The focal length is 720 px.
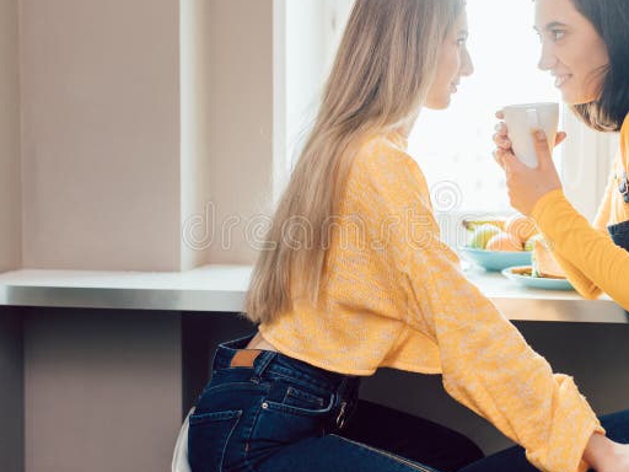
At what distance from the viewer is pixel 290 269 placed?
1013 mm

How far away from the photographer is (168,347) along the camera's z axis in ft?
4.80

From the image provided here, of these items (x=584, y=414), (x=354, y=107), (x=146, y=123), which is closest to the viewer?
(x=584, y=414)

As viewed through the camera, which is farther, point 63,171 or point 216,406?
point 63,171

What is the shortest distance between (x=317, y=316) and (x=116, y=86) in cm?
73

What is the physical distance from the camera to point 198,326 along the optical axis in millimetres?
1545

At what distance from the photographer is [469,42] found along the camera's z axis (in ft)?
5.33

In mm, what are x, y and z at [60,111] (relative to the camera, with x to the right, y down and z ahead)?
(-509, -252, 1482)

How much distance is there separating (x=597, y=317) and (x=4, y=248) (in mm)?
1126

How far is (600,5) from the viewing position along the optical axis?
3.11 feet

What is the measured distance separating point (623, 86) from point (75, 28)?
1.06 metres

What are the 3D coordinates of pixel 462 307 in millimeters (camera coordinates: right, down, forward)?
(190, 92, 912)

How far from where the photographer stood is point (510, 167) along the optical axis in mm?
1014

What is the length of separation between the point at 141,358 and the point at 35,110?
1.79ft

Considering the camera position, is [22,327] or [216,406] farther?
[22,327]

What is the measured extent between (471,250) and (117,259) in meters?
0.71

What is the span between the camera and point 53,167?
149cm

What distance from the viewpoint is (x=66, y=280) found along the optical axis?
1355 mm

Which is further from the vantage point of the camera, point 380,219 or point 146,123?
point 146,123

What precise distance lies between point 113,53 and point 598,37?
931 millimetres

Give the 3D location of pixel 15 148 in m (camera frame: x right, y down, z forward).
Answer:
(-0.60, -0.18, 1.49)

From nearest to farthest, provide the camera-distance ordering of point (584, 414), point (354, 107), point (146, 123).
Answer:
point (584, 414) < point (354, 107) < point (146, 123)

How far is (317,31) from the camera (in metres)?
1.69
